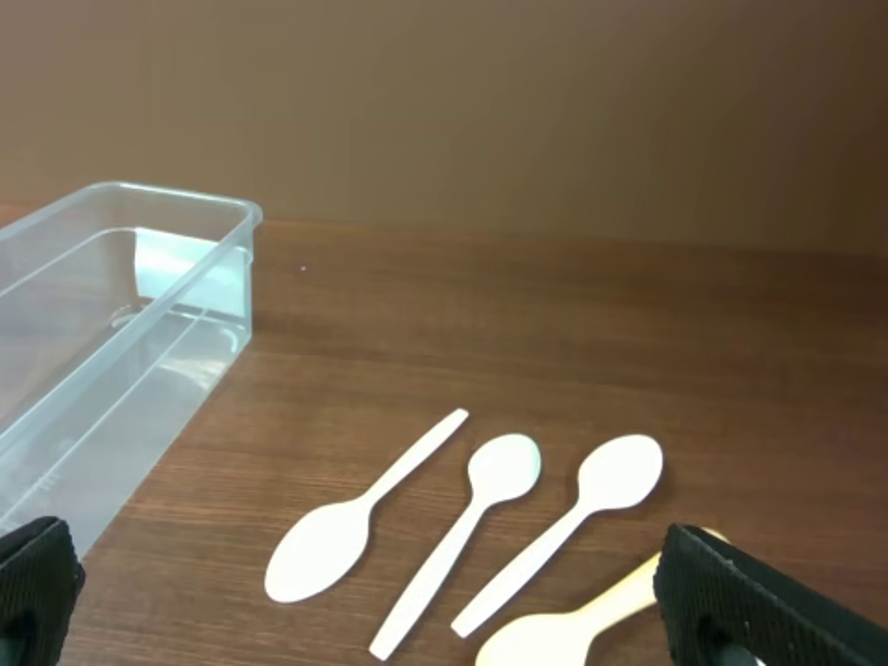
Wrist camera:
<question>Which direction and how far sideways to align the fingertips with the white plastic spoon located at x=620, y=470?</question>
<answer>The side offset from the fingertips to the white plastic spoon located at x=620, y=470 works out to 142 mm right.</answer>
<question>How far should I advance the hand so its fingertips are level with the white plastic spoon located at x=620, y=470?</question>
<answer>The approach-axis offset between the TCP and the white plastic spoon located at x=620, y=470 is 204 mm.</answer>
